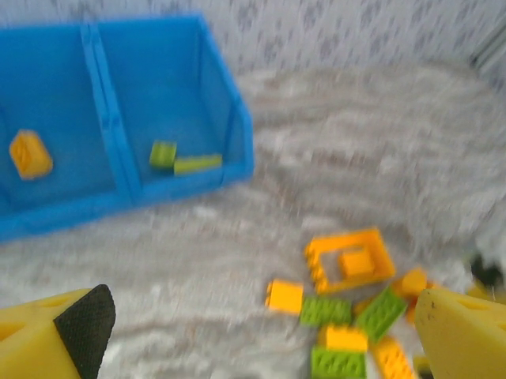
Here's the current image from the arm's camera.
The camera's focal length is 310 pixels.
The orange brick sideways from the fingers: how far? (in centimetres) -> Just about 28.4 cm left.
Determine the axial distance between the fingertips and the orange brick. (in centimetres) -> About 28.9 cm.
